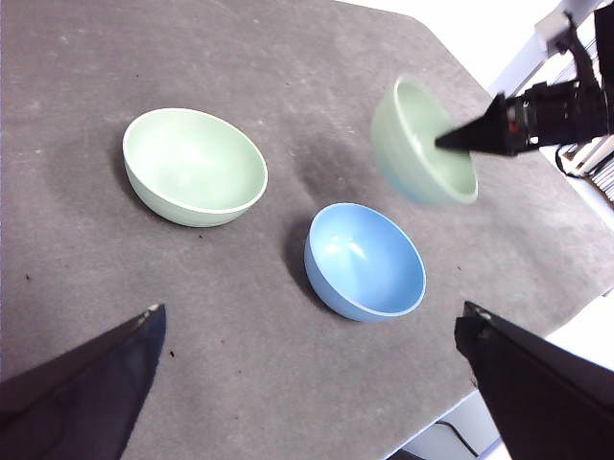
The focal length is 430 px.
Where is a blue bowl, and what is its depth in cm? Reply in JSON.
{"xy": [363, 264], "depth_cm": 50.2}
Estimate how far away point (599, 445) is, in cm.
7.9
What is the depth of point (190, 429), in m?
0.327
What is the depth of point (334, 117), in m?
0.687
